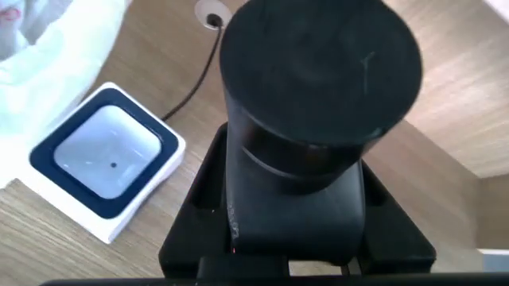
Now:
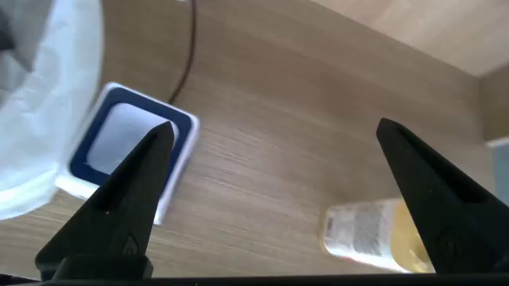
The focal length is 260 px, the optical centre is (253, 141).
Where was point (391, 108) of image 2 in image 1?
[387, 185]
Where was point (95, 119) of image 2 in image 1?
[79, 113]
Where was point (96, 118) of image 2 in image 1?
[80, 113]
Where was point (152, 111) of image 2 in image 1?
[140, 122]
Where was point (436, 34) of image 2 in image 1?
[444, 125]
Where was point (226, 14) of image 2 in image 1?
hidden
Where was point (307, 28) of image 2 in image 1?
hidden
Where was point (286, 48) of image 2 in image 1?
hidden
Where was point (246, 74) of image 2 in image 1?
hidden
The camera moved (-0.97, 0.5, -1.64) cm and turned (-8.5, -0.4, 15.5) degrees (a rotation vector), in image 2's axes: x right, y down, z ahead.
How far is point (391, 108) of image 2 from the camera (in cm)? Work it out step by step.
Match in image 1: (387, 185)
Lens distortion: small
Without the rotation = (387, 185) rotated by (8.5, 0.4, -15.5) degrees = (391, 109)
Shift in y = 109 − 108 = 1 px, too small to triangulate
Depth by eye ≈ 44.7 cm
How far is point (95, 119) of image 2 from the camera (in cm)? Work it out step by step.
Match in image 1: (79, 113)
Lens distortion: small
Without the rotation = (79, 113) rotated by (8.5, 0.4, -15.5) degrees = (73, 122)
Shift in x = 73 − 95 = -22 px
Pixels from centre = 73 − 253 = -180 px
Depth = (focal length × move right − pixels from centre × move ahead) / shift = (260 × (-0.97) − (-180) × (-1.64)) / (-22) = (-252.2 − 295.2) / (-22) = -547.4 / (-22) = 24.9 cm
